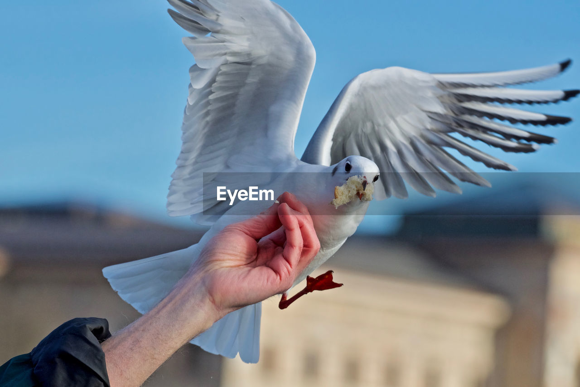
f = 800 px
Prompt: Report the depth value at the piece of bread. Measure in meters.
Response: 0.739

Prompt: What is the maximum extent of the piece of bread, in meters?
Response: 0.042

